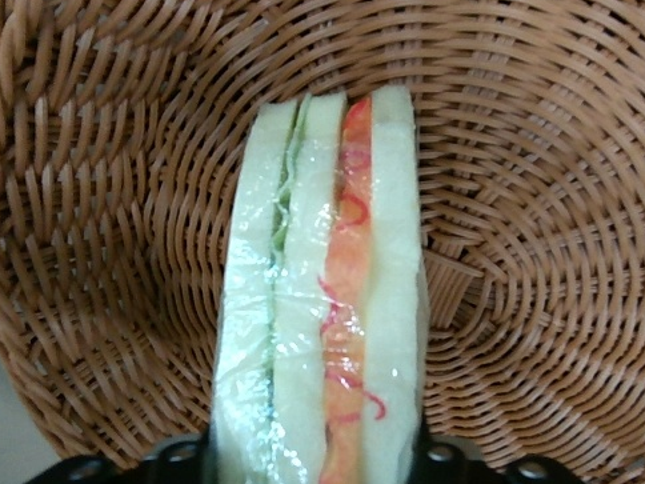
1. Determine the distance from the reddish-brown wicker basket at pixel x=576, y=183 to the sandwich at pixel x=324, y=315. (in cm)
Straight line: 9.7 centimeters.
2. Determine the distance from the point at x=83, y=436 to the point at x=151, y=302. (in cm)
Straight line: 5.4 centimeters.
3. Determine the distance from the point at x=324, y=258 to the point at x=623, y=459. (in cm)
Straight line: 15.9 centimeters.
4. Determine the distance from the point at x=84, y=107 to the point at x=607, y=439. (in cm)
Straight line: 22.1 centimeters.
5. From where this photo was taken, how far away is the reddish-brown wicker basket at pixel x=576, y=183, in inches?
6.3 inches or so.
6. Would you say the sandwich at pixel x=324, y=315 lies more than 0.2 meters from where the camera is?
No
